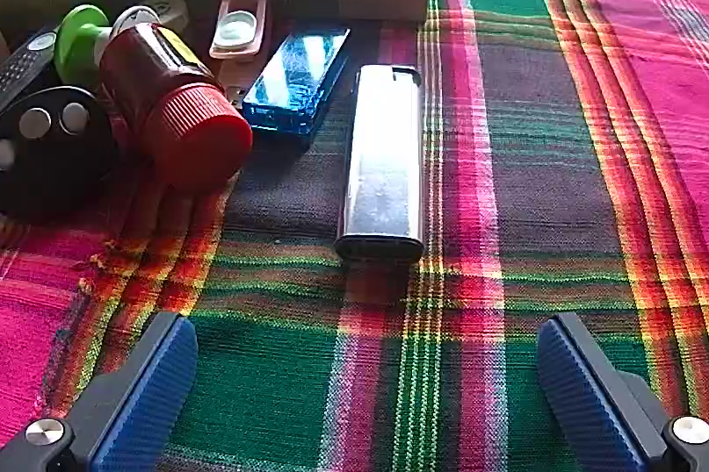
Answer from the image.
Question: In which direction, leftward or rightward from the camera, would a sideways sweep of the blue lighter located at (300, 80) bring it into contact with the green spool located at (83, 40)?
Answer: leftward

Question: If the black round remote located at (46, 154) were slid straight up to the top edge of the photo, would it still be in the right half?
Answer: no

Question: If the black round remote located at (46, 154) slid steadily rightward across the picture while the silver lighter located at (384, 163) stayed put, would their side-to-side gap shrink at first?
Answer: yes

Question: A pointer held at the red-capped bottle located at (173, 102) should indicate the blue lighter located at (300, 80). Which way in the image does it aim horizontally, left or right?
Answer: right

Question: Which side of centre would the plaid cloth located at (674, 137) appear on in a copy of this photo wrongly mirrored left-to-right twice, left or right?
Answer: right

